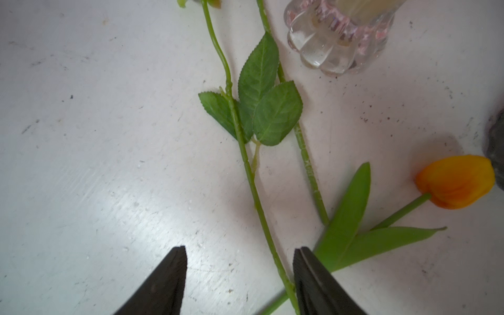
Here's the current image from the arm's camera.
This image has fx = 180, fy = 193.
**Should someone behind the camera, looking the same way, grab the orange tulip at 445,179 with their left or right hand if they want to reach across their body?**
left

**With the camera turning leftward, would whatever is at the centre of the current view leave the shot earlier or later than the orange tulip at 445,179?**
later

